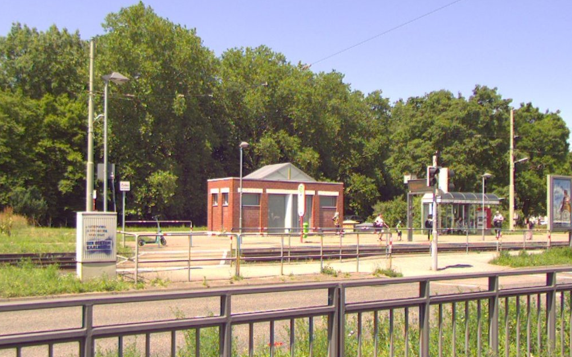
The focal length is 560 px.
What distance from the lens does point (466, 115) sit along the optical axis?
64.4 metres

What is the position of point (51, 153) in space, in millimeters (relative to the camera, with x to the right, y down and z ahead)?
(-22177, -2319, 51075)

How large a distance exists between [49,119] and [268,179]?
85.6 feet

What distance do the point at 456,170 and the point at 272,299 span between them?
5464 cm

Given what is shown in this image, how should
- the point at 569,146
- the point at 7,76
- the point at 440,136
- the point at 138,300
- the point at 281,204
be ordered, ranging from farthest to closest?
the point at 569,146 > the point at 440,136 > the point at 7,76 > the point at 281,204 > the point at 138,300

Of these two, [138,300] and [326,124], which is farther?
[326,124]

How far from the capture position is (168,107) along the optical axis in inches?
2216

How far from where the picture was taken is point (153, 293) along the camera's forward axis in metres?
10.8

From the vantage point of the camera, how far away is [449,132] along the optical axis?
66.5 metres

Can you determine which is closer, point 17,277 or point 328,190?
point 17,277

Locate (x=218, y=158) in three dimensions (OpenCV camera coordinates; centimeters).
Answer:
(-847, -238, 6897)

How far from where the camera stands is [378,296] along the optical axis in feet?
34.9

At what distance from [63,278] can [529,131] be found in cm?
6769

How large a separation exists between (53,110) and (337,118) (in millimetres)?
36945

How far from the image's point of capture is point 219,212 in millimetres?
33340

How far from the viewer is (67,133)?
5119cm

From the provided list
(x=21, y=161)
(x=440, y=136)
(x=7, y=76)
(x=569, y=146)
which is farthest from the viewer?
(x=569, y=146)

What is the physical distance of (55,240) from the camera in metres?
20.1

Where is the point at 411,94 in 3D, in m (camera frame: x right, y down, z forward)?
(14.96, -9.74, 70.49)

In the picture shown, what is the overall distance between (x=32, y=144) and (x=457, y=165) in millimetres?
42465

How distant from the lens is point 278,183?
113 ft

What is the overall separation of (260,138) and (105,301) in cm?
5897
